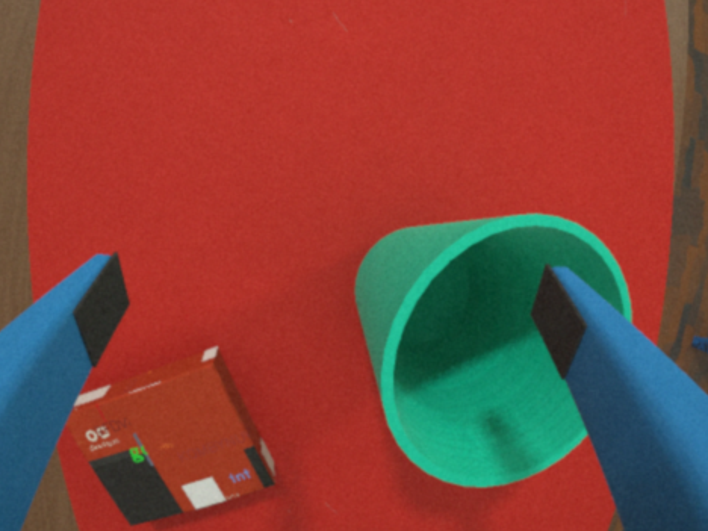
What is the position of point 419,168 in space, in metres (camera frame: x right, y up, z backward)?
(0.029, 0.042, -0.206)

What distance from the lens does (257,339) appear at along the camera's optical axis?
0.205m

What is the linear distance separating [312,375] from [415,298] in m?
0.114

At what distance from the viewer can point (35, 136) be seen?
172mm

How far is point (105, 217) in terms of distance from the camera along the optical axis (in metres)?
0.184

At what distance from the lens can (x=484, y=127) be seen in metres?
0.209

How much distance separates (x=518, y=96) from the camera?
0.687ft

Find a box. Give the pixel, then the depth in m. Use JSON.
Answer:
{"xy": [171, 439], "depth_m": 0.184}

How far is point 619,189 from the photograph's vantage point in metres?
0.229

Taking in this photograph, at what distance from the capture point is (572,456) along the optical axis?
253 mm

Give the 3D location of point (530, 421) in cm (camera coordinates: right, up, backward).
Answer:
(5.9, -5.2, -14.8)

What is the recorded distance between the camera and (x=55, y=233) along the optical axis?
0.593 ft

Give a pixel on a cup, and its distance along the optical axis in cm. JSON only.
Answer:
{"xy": [477, 342], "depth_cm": 19.7}
